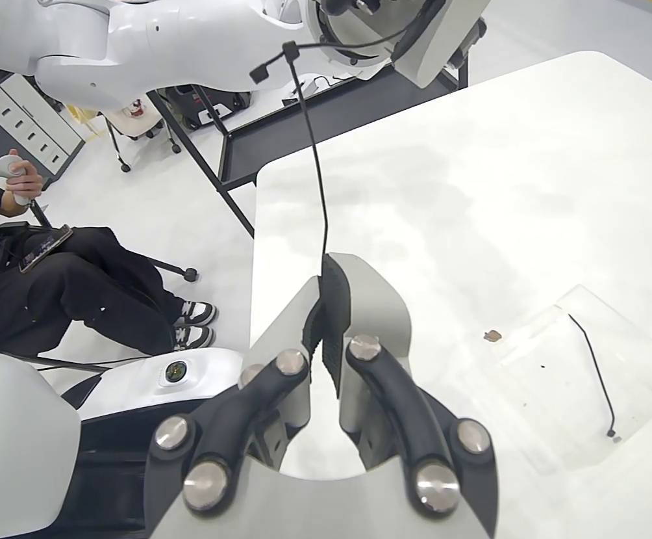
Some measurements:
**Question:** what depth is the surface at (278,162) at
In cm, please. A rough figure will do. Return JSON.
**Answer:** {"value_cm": 52}

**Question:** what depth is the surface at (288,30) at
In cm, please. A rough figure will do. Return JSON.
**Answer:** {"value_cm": 24}

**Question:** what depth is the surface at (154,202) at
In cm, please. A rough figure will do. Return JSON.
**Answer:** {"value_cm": 168}

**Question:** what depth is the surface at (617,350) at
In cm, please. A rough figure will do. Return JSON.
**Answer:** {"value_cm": 24}

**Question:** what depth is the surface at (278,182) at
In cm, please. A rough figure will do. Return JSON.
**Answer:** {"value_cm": 50}

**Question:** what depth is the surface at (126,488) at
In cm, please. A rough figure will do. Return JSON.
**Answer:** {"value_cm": 59}

